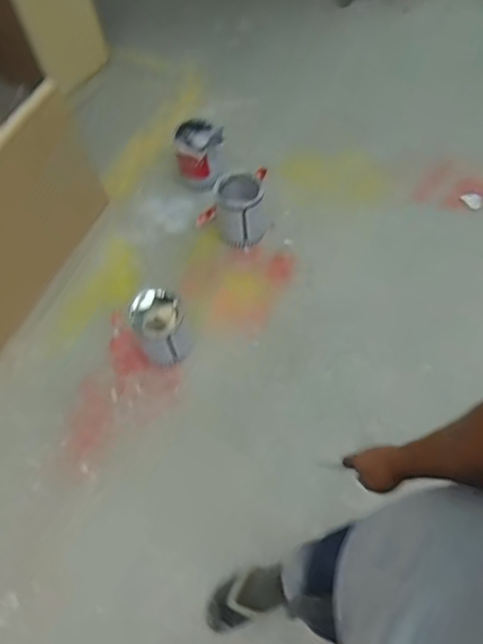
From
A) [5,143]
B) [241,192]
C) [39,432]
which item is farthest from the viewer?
[241,192]

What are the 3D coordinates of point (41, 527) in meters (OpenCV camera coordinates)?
(-0.532, 0.549, 1.345)

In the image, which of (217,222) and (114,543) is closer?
(114,543)

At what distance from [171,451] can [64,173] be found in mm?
855

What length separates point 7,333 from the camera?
1475mm

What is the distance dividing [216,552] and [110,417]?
48.0 centimetres

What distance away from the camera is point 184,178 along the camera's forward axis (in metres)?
1.85

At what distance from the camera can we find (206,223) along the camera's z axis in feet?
6.05

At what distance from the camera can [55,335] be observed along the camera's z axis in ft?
4.94

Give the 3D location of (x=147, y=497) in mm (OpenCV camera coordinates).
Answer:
(-261, 487, 1402)

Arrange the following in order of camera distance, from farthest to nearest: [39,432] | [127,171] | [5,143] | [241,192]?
[127,171] > [241,192] > [39,432] > [5,143]

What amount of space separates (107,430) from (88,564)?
349 millimetres

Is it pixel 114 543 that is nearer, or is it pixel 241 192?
pixel 114 543

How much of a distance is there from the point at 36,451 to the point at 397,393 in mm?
1067

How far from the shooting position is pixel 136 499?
4.569ft

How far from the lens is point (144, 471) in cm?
143.7

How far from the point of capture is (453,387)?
152.3cm

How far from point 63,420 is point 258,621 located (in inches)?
29.10

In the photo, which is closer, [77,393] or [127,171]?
[77,393]

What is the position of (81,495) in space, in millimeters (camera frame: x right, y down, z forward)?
(-439, 476, 1383)

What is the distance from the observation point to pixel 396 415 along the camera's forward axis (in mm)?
1517

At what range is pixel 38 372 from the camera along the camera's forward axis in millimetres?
1476

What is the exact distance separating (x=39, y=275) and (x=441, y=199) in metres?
1.41
